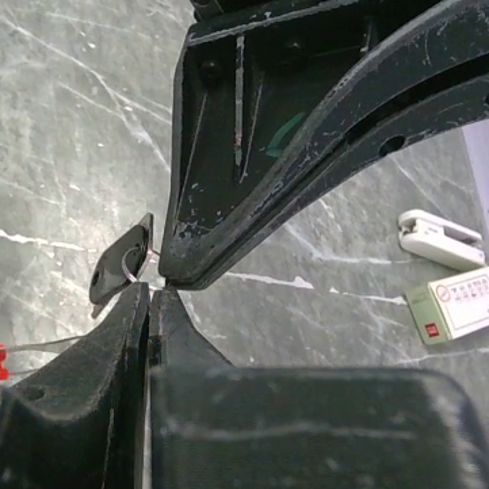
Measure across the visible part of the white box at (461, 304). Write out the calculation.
True size ≈ 5.4 cm
Opposite edges: (451, 277), (472, 331)
Size in pixels = sqrt((472 - 451)^2 + (331 - 277)^2) = 58 px
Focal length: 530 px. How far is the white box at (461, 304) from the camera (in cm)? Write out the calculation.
Depth = focal length * true size / size in pixels = 530 * 5.4 / 58 = 49.3 cm
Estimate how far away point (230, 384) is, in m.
0.034
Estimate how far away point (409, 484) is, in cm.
3.0
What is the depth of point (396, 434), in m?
0.032
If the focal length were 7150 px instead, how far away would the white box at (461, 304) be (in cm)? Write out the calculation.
Depth = focal length * true size / size in pixels = 7150 * 5.4 / 58 = 665.7 cm
